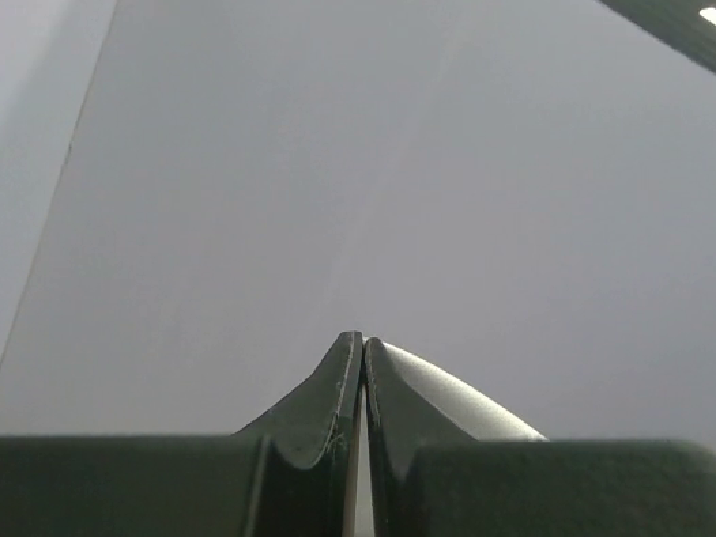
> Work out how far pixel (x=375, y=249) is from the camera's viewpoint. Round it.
Around 75 centimetres.
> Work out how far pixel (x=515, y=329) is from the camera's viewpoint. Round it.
Around 80 centimetres.
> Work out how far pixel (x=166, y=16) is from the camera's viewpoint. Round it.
Around 63 centimetres.
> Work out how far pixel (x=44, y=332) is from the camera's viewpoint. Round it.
Around 76 centimetres.
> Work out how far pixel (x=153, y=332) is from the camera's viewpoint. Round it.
Around 77 centimetres.
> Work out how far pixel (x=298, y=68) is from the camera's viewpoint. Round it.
Around 66 centimetres.
